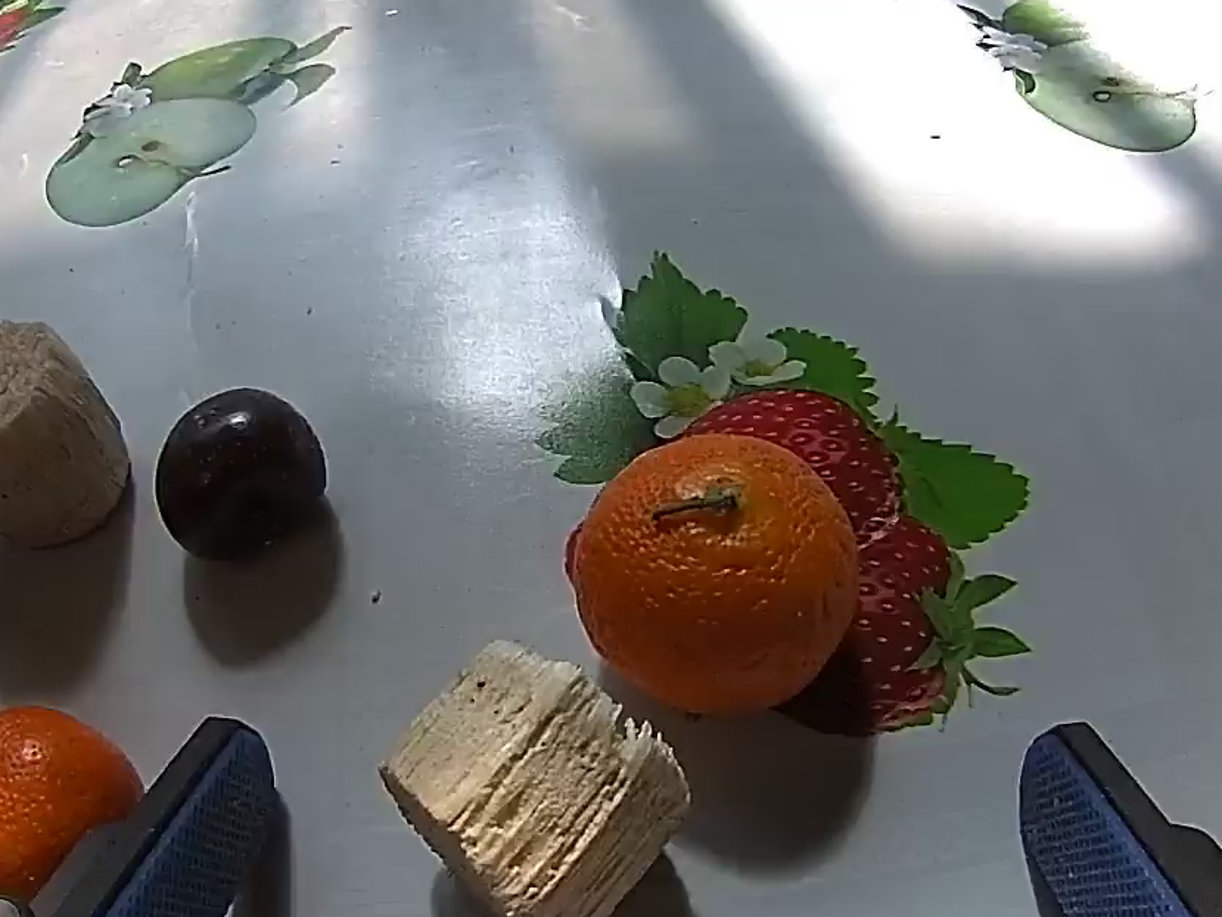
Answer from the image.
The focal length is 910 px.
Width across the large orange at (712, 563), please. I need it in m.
0.033 meters

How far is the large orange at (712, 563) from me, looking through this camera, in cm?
10.0 centimeters

